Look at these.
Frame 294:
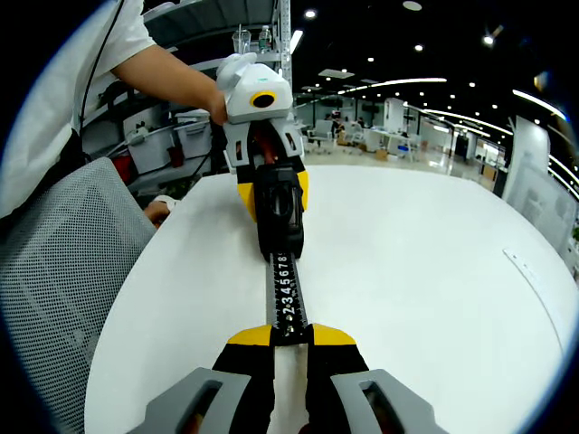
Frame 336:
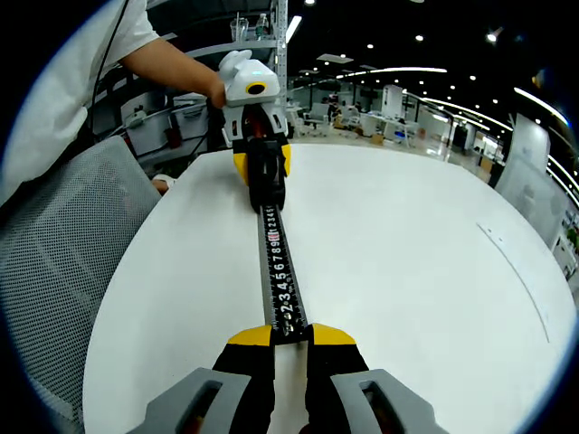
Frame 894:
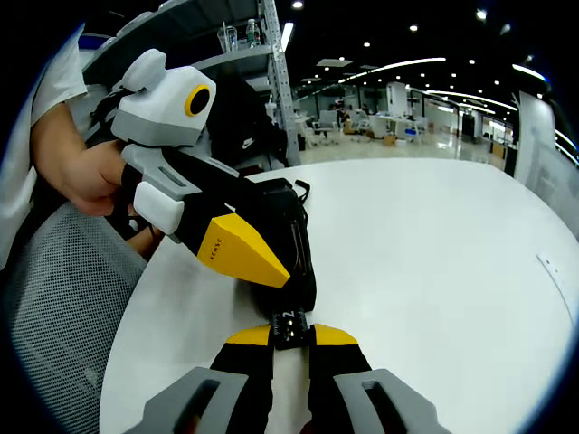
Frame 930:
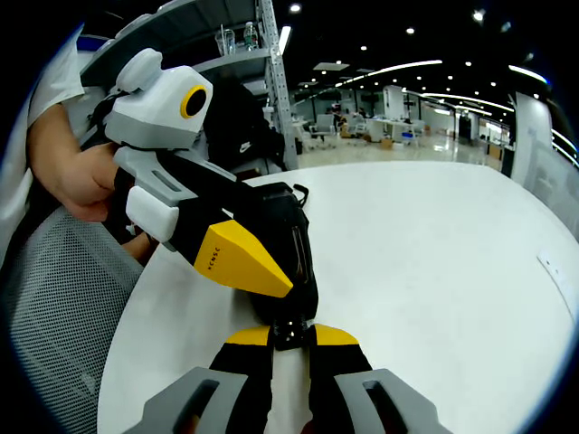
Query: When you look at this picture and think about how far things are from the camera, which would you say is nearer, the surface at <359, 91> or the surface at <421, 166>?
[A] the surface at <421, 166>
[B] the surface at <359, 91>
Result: A
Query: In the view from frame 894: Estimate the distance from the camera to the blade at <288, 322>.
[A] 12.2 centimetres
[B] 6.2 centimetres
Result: A
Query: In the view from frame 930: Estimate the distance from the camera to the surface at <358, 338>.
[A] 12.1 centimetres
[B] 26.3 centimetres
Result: A
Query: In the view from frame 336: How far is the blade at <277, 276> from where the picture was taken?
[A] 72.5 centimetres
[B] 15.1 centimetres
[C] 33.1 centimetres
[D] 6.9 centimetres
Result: B
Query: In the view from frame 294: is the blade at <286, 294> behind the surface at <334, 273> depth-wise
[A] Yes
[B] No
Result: B
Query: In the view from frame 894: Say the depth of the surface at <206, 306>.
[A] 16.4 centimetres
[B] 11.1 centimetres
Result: A
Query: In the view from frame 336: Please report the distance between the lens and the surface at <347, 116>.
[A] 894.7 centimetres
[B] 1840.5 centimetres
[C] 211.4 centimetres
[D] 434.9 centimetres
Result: D
